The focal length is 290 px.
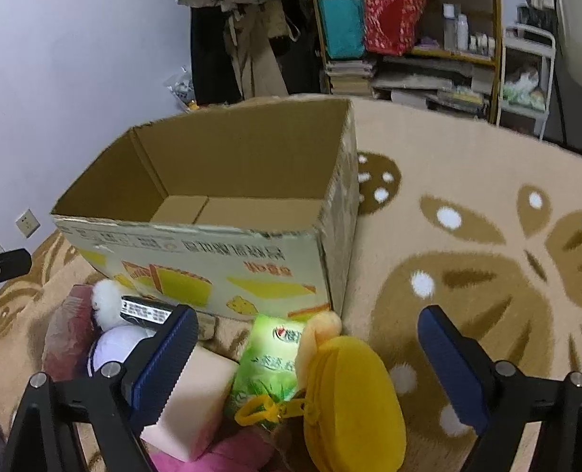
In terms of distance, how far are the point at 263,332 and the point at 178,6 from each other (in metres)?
1.426

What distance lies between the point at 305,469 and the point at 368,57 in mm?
1181

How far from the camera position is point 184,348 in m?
0.096

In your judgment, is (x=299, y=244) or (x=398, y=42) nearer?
(x=299, y=244)

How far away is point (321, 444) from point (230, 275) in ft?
0.334

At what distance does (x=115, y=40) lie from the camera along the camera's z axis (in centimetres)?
83.7

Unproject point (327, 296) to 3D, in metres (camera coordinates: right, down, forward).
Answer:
(0.020, 0.034, 0.159)

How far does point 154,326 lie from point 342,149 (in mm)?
174

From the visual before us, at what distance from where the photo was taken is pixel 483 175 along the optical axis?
0.284 m

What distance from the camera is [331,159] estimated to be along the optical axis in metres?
0.250

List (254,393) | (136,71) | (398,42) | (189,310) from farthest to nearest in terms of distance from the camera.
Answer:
1. (136,71)
2. (398,42)
3. (254,393)
4. (189,310)

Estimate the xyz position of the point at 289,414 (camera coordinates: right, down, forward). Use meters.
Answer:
(-0.002, 0.074, 0.105)

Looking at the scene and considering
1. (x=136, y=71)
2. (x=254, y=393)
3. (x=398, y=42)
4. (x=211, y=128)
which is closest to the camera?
(x=254, y=393)

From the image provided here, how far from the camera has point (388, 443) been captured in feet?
0.339

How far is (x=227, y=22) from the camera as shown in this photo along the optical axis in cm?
88.6

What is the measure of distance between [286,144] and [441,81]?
97.6 cm

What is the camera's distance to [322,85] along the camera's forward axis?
1.118m

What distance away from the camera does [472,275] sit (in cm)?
20.3

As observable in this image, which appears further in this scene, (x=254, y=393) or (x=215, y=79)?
(x=215, y=79)

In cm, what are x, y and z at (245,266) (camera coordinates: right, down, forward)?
(-2.4, 1.6, 15.2)

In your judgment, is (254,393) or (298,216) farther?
(298,216)

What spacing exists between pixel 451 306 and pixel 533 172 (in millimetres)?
244

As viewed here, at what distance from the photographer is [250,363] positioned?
0.550 ft
